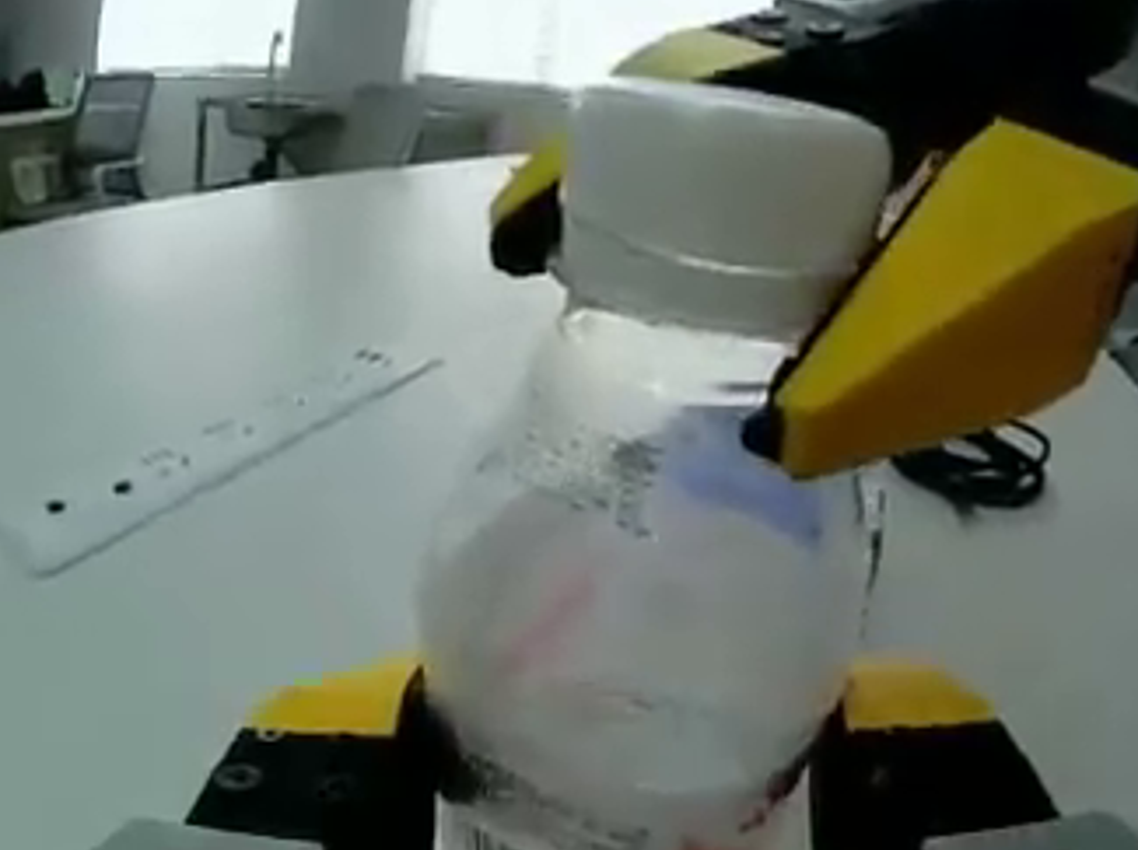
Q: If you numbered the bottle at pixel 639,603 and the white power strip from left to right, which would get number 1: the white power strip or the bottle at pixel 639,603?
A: the white power strip
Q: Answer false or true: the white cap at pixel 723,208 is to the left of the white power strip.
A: false
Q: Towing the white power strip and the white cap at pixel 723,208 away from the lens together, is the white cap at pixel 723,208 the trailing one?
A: yes
